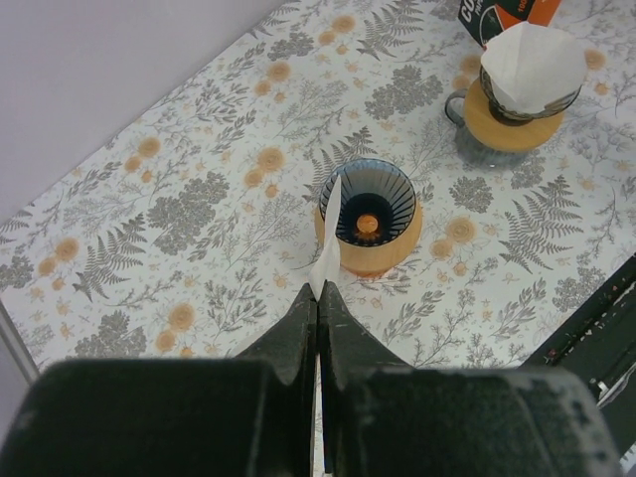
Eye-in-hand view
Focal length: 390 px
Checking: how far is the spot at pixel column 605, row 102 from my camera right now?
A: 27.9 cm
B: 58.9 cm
B
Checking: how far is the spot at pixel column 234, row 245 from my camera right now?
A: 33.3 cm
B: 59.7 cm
B
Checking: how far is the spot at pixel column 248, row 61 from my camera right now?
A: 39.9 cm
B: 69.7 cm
B
